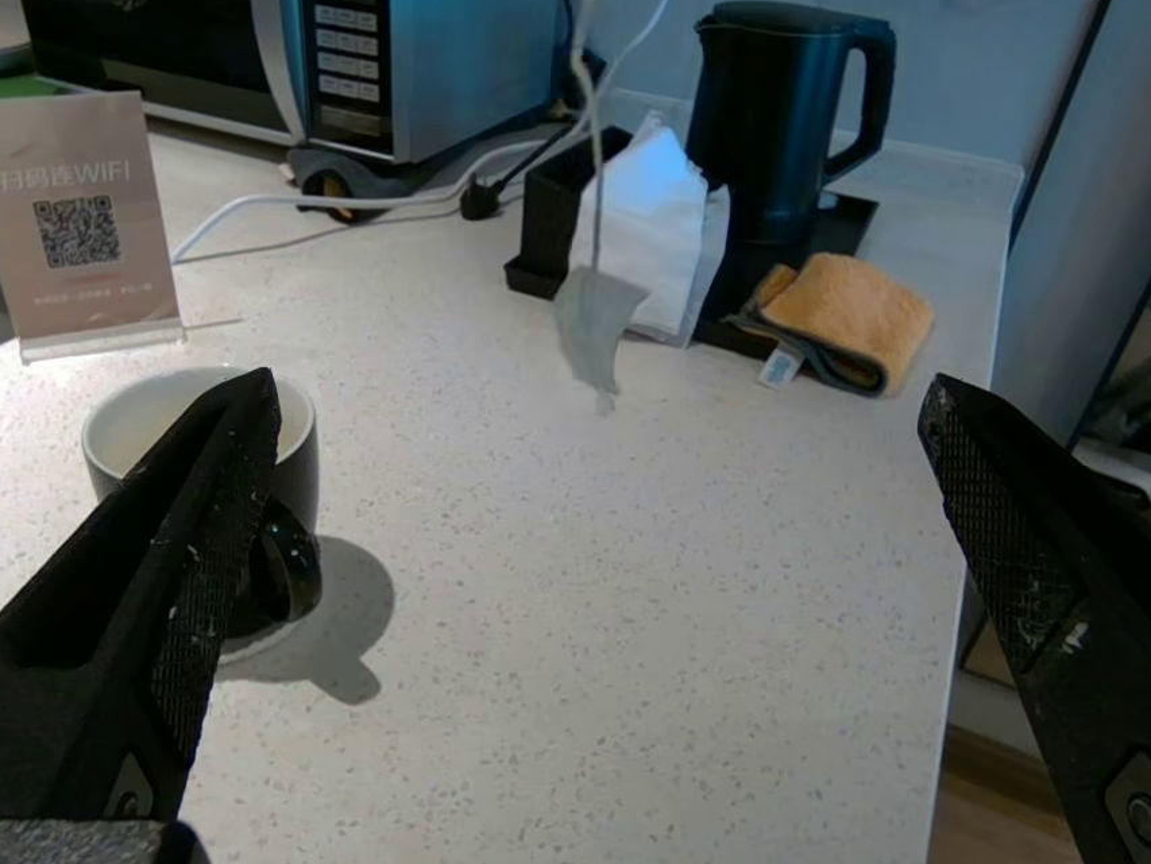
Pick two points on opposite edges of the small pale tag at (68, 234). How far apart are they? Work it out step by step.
Physical size ≈ 15.6 cm
Edges: (44, 98), (89, 350)
Apparent size = sqrt((89 - 44)^2 + (350 - 98)^2) = 256 px
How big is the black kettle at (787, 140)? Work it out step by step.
Physical size ≈ 19.1 cm
Edges: (780, 243), (798, 6)
Apparent size = sqrt((798 - 780)^2 + (243 - 6)^2) = 238 px
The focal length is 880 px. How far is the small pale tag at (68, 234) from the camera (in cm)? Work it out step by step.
Distance from the camera = focal length * physical size / apparent size = 880 * 15.6 / 256 = 53.6 cm
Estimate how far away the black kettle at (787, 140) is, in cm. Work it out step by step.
Distance from the camera = focal length * physical size / apparent size = 880 * 19.1 / 238 = 70.6 cm
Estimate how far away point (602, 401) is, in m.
0.56
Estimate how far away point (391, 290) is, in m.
0.67
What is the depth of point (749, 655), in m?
0.40
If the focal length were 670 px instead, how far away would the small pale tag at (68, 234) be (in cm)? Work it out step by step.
Distance from the camera = focal length * physical size / apparent size = 670 * 15.6 / 256 = 40.8 cm
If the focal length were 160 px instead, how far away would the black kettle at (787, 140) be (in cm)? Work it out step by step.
Distance from the camera = focal length * physical size / apparent size = 160 * 19.1 / 238 = 12.8 cm
